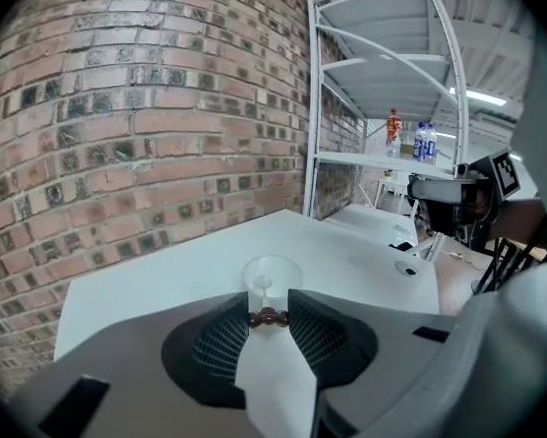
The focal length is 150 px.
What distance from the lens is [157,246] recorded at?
0.35 metres

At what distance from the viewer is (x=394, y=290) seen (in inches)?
10.03

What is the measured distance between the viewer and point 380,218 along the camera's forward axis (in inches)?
42.91

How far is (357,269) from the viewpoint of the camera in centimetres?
32.8

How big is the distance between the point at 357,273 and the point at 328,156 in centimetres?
50.2

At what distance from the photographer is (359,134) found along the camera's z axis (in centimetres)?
118.0

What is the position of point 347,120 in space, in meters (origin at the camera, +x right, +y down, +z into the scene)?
(0.573, -0.751, 0.941)

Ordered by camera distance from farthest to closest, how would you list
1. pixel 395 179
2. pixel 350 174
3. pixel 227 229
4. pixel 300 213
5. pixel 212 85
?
1. pixel 395 179
2. pixel 350 174
3. pixel 300 213
4. pixel 227 229
5. pixel 212 85

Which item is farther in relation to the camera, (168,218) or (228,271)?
(168,218)

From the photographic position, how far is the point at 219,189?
0.44 m

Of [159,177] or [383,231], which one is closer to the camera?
[159,177]

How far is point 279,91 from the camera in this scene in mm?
467

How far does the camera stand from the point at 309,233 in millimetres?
489

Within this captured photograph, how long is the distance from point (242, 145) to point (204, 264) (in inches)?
14.76

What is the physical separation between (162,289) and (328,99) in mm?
1101

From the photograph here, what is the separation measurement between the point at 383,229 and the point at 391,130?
0.67 metres

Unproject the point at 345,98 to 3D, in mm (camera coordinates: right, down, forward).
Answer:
(483, -792, 761)

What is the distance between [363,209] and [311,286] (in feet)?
4.21

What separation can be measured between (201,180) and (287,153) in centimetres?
38.4

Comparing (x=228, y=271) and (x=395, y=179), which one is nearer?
(x=228, y=271)

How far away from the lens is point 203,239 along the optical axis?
429mm

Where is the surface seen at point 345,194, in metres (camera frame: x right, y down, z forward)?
(0.671, -0.226, 1.291)

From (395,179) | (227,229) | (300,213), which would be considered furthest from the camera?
(395,179)
